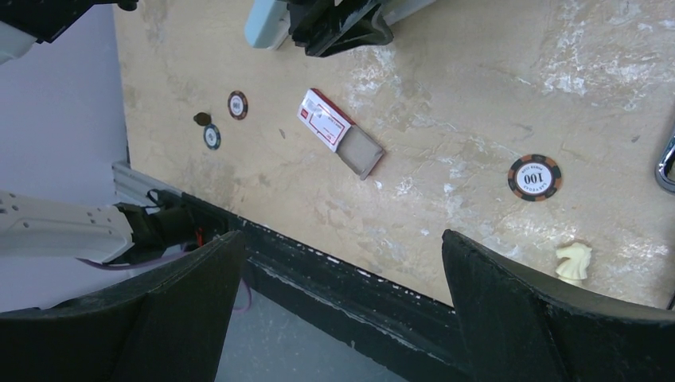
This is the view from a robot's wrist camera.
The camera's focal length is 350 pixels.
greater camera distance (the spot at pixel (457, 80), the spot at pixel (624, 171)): spot at pixel (457, 80)
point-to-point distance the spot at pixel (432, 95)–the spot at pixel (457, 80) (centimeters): 2.5
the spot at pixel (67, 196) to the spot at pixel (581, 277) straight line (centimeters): 86.9
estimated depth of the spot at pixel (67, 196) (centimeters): 69.9
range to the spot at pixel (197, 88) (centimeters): 52.8
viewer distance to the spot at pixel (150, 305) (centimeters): 7.7
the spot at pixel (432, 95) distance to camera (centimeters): 32.3
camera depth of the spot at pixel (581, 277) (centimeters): 27.3
